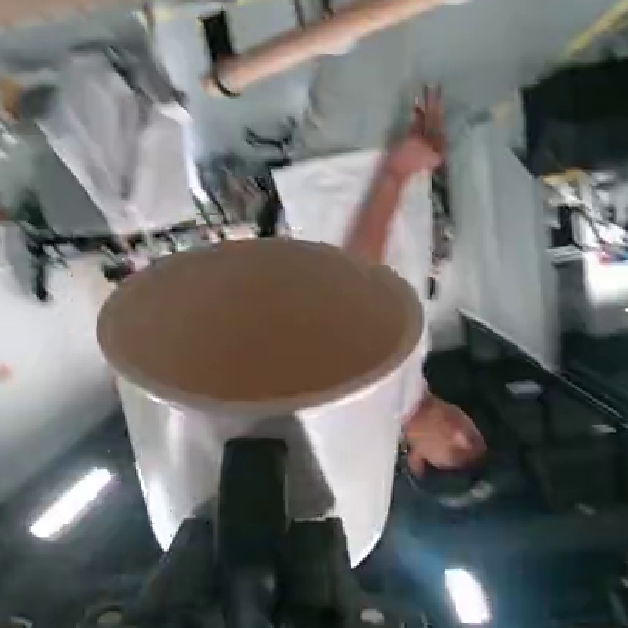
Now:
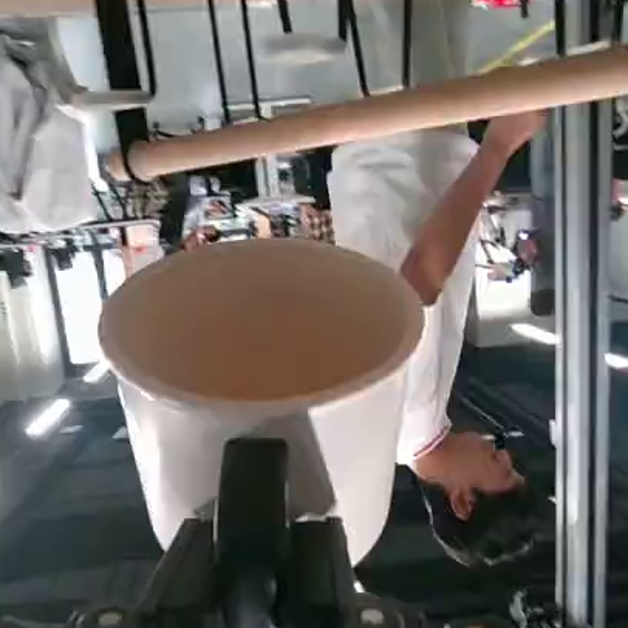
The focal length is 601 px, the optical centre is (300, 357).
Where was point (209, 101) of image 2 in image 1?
[299, 101]
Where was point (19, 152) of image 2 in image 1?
[125, 155]
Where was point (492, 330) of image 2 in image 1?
[608, 316]
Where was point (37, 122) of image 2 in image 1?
[141, 126]
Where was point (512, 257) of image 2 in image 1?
[626, 235]
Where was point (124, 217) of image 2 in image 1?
[223, 222]
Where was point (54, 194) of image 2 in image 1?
[159, 192]
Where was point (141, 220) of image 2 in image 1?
[239, 224]
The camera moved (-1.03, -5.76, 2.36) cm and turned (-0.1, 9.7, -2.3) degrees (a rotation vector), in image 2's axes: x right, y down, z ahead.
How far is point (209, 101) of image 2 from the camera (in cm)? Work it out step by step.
Same point in image 1: (299, 101)
Lens distortion: small
Corrected for the turn = (299, 101) rotated by (0.1, -9.7, 2.3) degrees = (207, 94)
Parallax in y = 94 - 101 = -7 px, too small to triangulate
Depth by eye ~ 406.6 cm
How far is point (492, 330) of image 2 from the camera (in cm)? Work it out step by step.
Same point in image 1: (608, 316)
Lens distortion: small
Corrected for the turn = (608, 316) rotated by (0.1, -9.7, 2.3) degrees = (490, 327)
Parallax in y = 327 - 330 = -3 px, too small to triangulate
Depth by eye ~ 703.5 cm
